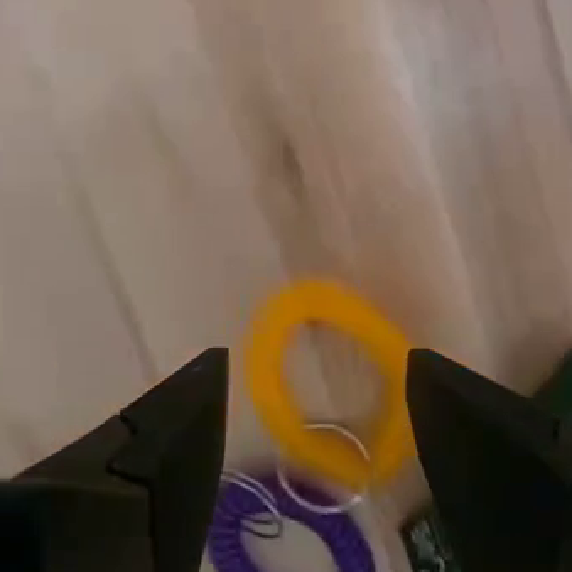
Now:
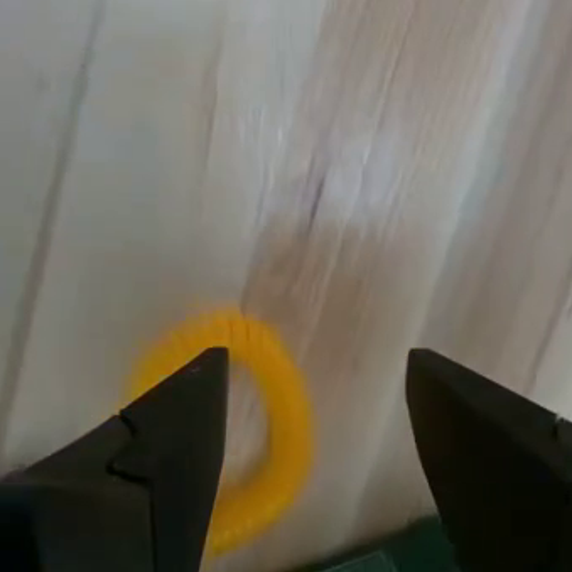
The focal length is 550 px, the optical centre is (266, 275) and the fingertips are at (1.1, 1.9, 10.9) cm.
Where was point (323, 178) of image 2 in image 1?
[288, 143]
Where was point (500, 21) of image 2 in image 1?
out of view
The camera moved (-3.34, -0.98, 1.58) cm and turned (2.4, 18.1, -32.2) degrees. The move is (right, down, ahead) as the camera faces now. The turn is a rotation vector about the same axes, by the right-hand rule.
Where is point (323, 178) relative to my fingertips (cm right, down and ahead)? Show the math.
In image 1: (288, 143)
Lens distortion: small
Corrected for the turn = (288, 143) rotated by (-2.4, -18.1, 32.2) degrees = (183, 148)
Disparity in x = 183 - 323 = -140 px
Pixels from centre = 183 - 266 = -83 px
Depth = (focal length * move right - pixels from centre * move ahead) / disparity = (550 * (-3.34) - (-83) * 1.58) / (-140) = (-1837 - (-131.14)) / (-140) = -1705.86 / (-140) = 12.2 cm
Right of the camera = (x - centre x) * depth / focal length = (323 - 266) * 12.2 / 550 = 1.3 cm
Down from the camera = (y - centre y) * depth / focal length = (178 - 275) * 12.2 / 550 = -2.2 cm
From the fingertips = (right, down, depth) - fingertips = (1.3, -2.2, 12.2) - (1.1, 1.9, 10.9) = (0.2, -4.1, 1.3) cm
Between the fingers? no
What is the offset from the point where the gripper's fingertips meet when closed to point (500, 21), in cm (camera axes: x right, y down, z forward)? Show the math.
In image 1: out of view, so can't triangulate
Depth ≈ 11.9 cm
Right of the camera = (x - centre x) * depth / focal length = (500 - 266) * 11.9 / 550 = 5.1 cm
Down from the camera = (y - centre y) * depth / focal length = (21 - 275) * 11.9 / 550 = -5.5 cm
From the fingertips = (right, down, depth) - fingertips = (5.1, -5.5, 11.9) - (1.1, 1.9, 10.9) = (4.0, -7.4, 1.0) cm
Between the fingers? no
